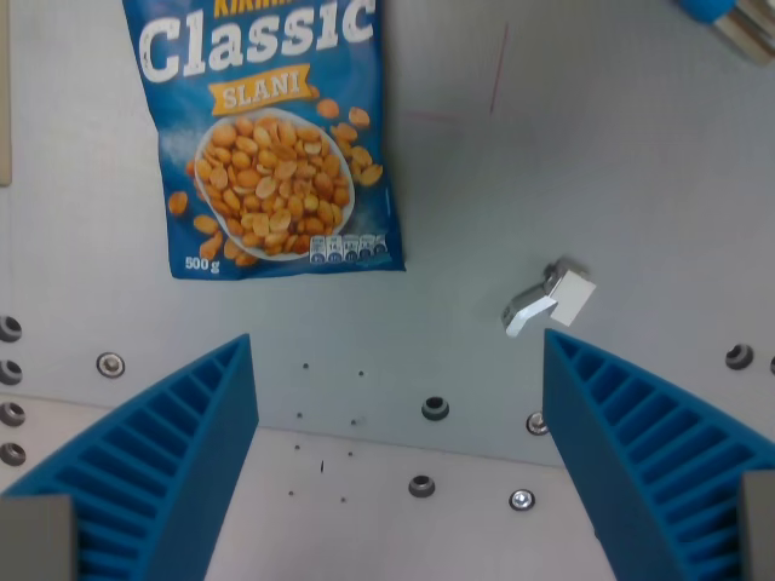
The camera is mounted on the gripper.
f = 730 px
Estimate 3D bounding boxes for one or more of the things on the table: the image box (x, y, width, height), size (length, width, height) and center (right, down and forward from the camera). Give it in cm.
- silver metal latch: [501, 258, 95, 80], [5.7, 3.1, 2.1], [9.7, 0.7, 44.5] cm

